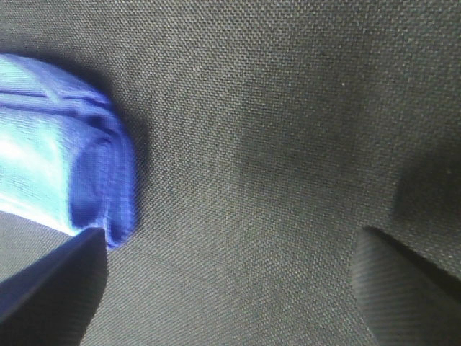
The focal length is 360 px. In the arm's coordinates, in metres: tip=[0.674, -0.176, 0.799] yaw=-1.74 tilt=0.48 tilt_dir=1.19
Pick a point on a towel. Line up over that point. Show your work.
Towel: at (68, 156)
Spot straight below the gripper: (272, 209)
Error right in the picture ≈ -0.094 m
Error up in the picture ≈ 0.016 m
Picture right, in the arm's axes = (cos(yaw), sin(yaw)) = (cos(-1.74), sin(-1.74)) = (-0.168, -0.986)
Picture up, in the arm's axes = (-sin(yaw), cos(yaw)) = (0.986, -0.168)
Move = error right * picture right + error up * picture up = -0.094 * (-0.168, -0.986) + 0.016 * (0.986, -0.168) = (0.032, 0.090) m
Goal = tip + move = (0.674, -0.176) + (0.032, 0.090) = (0.706, -0.086) m
Length of the move = sqrt(0.032^2 + 0.090^2) = 0.096 m
Already lined up (within 0.02 m)? 0.096 >= 0.02, so no
